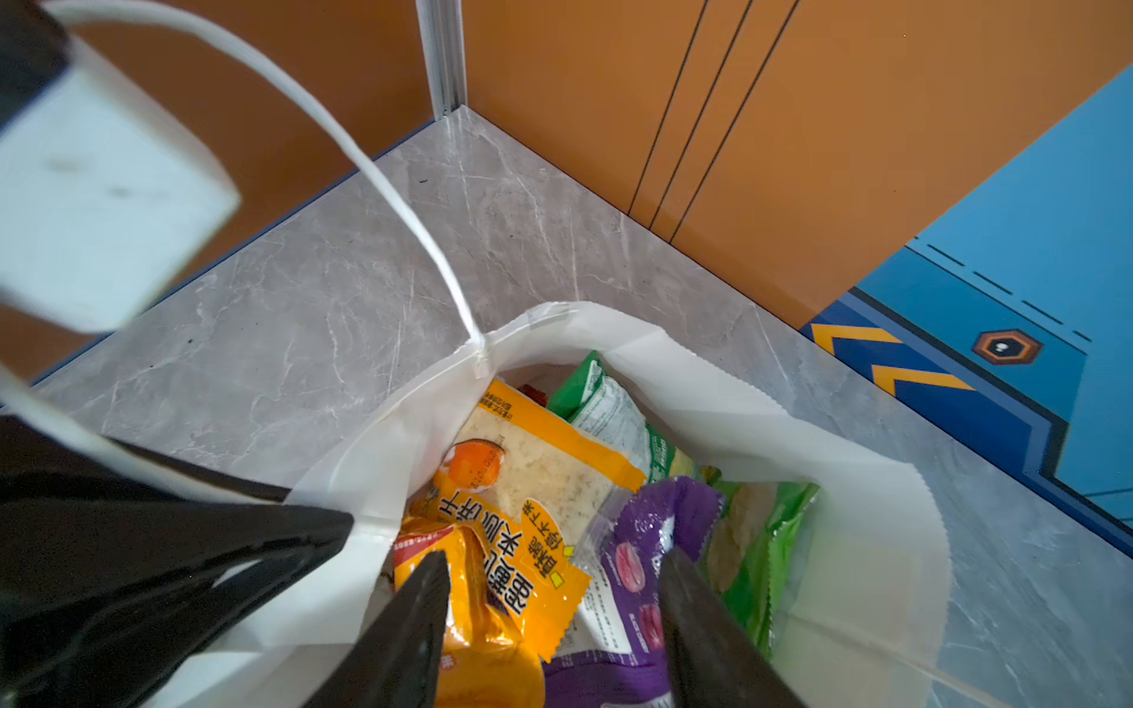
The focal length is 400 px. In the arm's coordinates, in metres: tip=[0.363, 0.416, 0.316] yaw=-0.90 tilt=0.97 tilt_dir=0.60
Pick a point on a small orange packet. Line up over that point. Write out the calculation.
Small orange packet: pixel (478, 612)
Where the gripper would land: (531, 572)
Gap right in the picture: about -0.021 m
Gap up in the picture: about -0.013 m
Picture right, in the arm's axes = (cos(yaw), sin(yaw)) = (cos(-0.90), sin(-0.90)) = (0.622, -0.783)
Picture up, in the arm's axes = (-sin(yaw), cos(yaw)) = (0.783, 0.622)
Move = gap right * picture right + gap up * picture up = -0.021 * (0.622, -0.783) + (-0.013) * (0.783, 0.622) = (-0.023, 0.008) m
New position = tip + move = (0.363, 0.416) + (-0.023, 0.008) = (0.340, 0.424) m
Length of the move = sqrt((-0.023)^2 + 0.008^2) = 0.024 m
Lined up to begin with (within 0.02 m)? 0.024 >= 0.02, so no
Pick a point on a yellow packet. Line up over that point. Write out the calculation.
Yellow packet: pixel (539, 472)
Where the gripper would land: (531, 572)
Gap right in the picture: about 0.003 m
Gap up in the picture: about 0.037 m
Picture right, in the arm's axes = (cos(yaw), sin(yaw)) = (cos(-0.90), sin(-0.90)) = (0.622, -0.783)
Picture up, in the arm's axes = (-sin(yaw), cos(yaw)) = (0.783, 0.622)
Move = gap right * picture right + gap up * picture up = 0.003 * (0.622, -0.783) + 0.037 * (0.783, 0.622) = (0.031, 0.021) m
New position = tip + move = (0.363, 0.416) + (0.031, 0.021) = (0.394, 0.437) m
Length of the move = sqrt(0.031^2 + 0.021^2) = 0.037 m
Lined up to begin with (within 0.02 m)? 0.037 >= 0.02, so no
